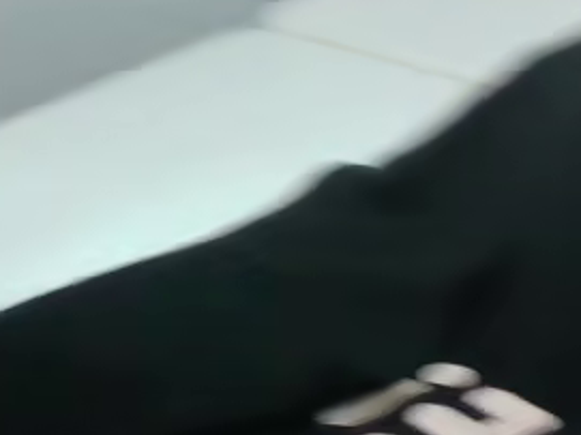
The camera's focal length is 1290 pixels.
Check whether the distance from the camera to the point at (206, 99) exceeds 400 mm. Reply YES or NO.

YES

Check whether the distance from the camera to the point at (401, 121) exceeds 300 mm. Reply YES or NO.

YES

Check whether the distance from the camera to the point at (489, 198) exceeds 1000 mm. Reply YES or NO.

NO

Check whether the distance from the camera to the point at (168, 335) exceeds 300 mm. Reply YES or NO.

YES

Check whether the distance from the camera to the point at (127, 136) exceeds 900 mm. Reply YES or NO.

NO

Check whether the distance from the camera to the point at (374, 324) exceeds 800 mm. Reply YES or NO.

NO

